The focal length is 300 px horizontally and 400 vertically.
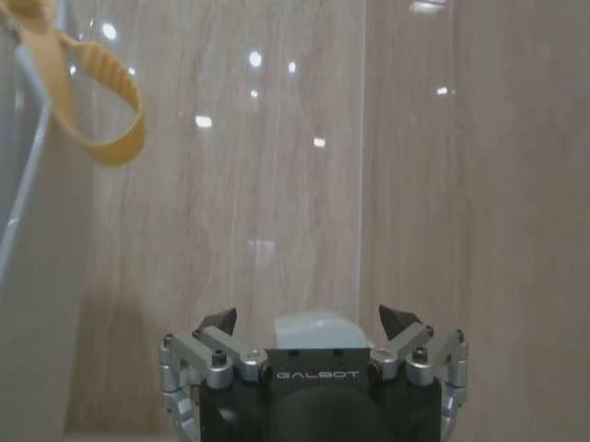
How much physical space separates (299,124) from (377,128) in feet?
0.415

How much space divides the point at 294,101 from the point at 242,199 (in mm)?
151

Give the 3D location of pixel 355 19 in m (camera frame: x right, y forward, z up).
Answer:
(0.103, 0.536, 0.278)

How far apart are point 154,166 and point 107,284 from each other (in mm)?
150

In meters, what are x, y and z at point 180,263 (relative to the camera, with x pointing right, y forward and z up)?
(-0.178, 0.452, -0.043)

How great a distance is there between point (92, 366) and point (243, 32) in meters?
0.461

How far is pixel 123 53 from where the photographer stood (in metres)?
0.471

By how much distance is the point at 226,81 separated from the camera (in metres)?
0.490

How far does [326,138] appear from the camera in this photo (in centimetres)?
49.8

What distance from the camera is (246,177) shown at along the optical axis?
0.473 m

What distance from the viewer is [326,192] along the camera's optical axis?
1.598 ft

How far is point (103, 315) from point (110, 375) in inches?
2.65

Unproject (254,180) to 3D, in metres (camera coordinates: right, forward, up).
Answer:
(-0.068, 0.474, 0.053)

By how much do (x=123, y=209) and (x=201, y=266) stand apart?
0.435ft

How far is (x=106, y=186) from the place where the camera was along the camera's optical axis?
1.460 feet

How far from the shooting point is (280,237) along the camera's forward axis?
47.1 cm

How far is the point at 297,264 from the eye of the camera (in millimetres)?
471

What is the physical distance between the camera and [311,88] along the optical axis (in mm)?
507
